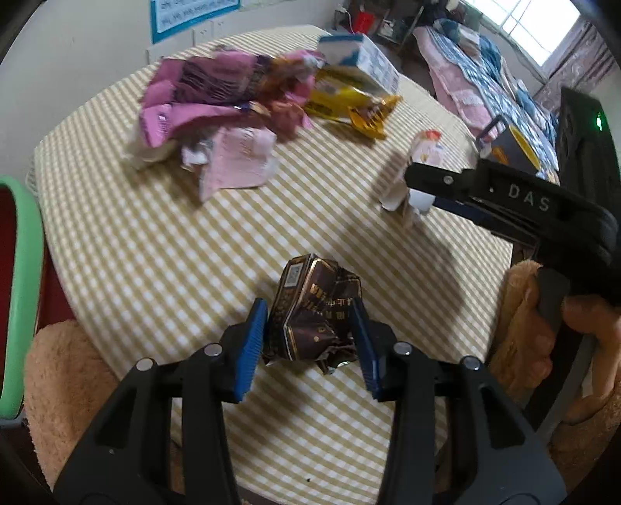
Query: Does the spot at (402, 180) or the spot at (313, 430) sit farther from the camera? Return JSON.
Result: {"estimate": "spot at (402, 180)"}
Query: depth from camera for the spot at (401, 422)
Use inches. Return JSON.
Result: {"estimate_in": 1.7}
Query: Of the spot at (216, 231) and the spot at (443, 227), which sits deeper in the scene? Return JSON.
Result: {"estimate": "spot at (443, 227)"}
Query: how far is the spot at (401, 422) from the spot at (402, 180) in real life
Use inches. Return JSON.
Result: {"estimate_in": 7.3}
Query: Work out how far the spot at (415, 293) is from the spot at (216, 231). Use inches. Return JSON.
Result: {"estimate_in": 6.2}
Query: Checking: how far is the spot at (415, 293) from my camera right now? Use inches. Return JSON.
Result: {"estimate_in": 6.9}
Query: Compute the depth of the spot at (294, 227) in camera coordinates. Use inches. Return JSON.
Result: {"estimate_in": 6.7}
